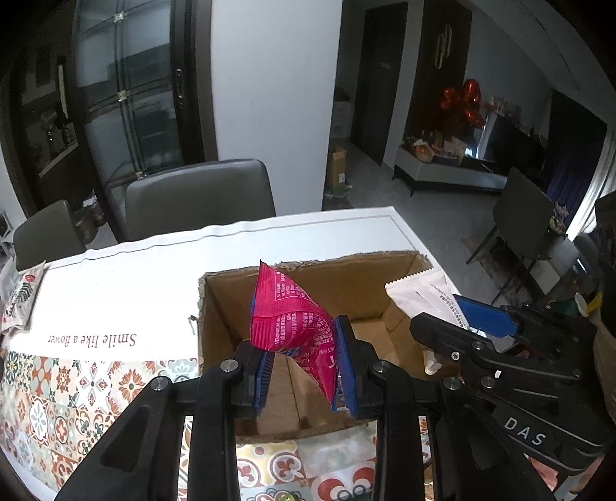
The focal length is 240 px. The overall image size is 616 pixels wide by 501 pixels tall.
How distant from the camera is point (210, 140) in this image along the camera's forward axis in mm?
999

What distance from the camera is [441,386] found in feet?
0.21

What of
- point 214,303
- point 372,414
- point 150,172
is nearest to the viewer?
point 372,414

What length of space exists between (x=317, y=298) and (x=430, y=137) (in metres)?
2.50

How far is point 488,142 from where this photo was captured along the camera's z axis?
2.06m

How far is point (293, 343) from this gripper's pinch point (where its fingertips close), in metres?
0.03

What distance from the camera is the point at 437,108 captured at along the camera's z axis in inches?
68.72

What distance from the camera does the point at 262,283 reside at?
0.377 ft

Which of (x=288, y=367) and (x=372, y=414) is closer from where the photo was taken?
(x=372, y=414)

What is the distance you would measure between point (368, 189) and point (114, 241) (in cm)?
228.8

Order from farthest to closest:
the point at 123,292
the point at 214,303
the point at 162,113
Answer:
the point at 162,113 > the point at 123,292 > the point at 214,303

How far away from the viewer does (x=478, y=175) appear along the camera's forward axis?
2.05 metres

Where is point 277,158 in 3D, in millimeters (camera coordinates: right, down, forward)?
(-151, -553, 1181)

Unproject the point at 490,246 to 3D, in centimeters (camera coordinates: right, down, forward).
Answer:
(166.4, -14.1, 164.7)

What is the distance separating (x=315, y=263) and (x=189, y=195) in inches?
16.15

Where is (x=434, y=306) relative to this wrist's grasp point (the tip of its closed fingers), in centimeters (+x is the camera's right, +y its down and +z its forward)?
(8.2, -0.7, 0.2)

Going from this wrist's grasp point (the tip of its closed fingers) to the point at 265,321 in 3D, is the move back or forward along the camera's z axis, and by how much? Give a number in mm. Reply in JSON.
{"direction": "back", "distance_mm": 32}

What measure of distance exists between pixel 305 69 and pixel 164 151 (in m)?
0.86

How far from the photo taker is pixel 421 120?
6.131ft

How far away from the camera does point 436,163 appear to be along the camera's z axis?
1.86 meters

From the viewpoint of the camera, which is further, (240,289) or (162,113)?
(162,113)

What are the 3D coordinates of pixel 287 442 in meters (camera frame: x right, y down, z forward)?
(-0.022, 0.220, 0.227)

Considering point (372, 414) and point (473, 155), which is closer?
point (372, 414)

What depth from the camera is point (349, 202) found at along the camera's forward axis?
1.91 meters

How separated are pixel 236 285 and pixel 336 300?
122 mm

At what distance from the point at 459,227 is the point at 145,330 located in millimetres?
2305

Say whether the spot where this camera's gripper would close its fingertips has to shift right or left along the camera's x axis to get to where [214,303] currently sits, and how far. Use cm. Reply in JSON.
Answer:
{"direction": "left", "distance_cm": 9.1}
